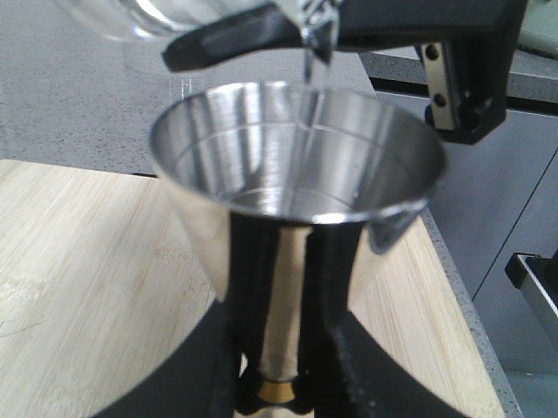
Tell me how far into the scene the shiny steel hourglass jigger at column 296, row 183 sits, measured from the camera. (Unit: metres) 0.119 metres.
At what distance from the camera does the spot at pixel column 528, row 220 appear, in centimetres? 83.8 centimetres.
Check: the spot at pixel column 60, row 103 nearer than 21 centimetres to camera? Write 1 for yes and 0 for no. 0
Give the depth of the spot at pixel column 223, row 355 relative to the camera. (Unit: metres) 0.076 metres.
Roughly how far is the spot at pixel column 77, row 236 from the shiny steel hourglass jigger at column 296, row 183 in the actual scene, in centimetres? 15.8 centimetres.
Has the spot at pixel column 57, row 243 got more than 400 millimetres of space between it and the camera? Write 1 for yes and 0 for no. 0
